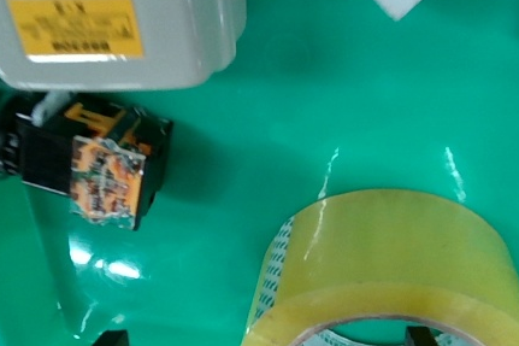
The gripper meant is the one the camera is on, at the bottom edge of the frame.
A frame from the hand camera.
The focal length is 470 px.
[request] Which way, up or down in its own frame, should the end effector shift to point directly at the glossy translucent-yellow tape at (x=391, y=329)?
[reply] It's down.
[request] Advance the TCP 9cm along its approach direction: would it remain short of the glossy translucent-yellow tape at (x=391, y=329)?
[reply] No.
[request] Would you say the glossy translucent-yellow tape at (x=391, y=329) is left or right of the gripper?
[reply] That's right.
